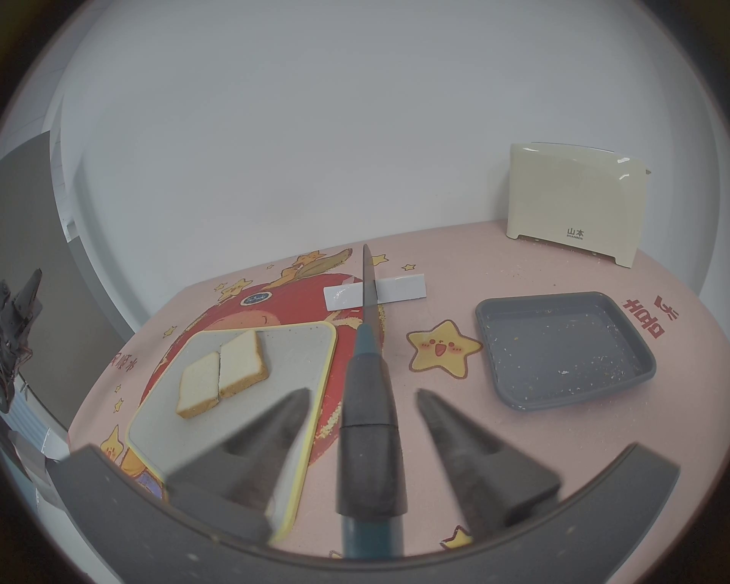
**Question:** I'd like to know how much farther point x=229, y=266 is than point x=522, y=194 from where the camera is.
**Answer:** 23.4cm.

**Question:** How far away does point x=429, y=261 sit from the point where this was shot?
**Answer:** 28.4cm.

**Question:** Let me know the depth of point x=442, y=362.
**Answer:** 14.4cm.

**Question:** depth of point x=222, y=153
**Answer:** 32.0cm.

